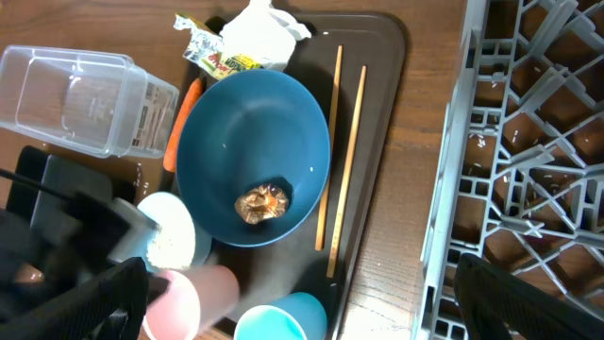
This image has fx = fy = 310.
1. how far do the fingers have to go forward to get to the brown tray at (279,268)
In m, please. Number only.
0.212
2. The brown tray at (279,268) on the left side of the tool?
Yes
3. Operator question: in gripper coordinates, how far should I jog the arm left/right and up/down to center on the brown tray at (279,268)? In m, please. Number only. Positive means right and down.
(-0.025, 0.190)
